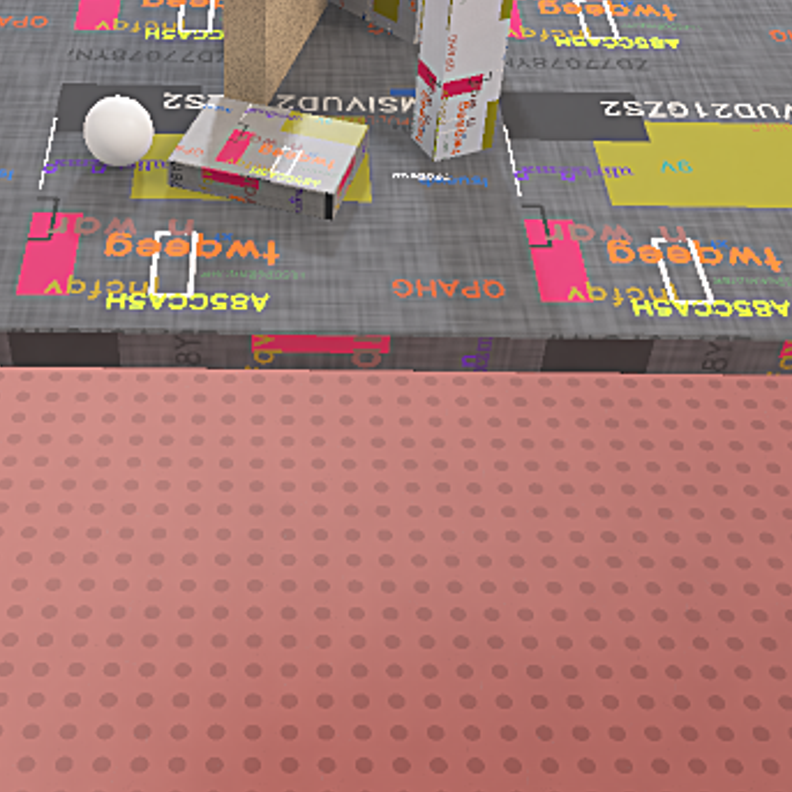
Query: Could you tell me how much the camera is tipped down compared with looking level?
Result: about 44°
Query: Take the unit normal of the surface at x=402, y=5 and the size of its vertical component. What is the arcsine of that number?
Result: about 0°
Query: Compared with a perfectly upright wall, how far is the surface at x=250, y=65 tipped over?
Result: about 0°
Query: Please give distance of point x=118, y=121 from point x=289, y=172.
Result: about 10.8 cm
